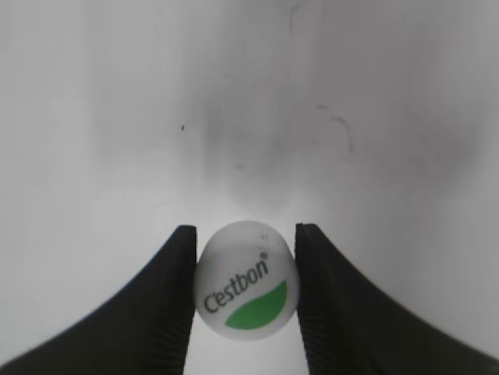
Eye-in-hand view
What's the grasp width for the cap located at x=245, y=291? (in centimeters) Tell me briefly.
The width across the cap located at x=245, y=291 works out to 2.9 centimeters.

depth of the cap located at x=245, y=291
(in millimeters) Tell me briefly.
Along the camera's viewing axis, the cap located at x=245, y=291 is 104 millimeters out.

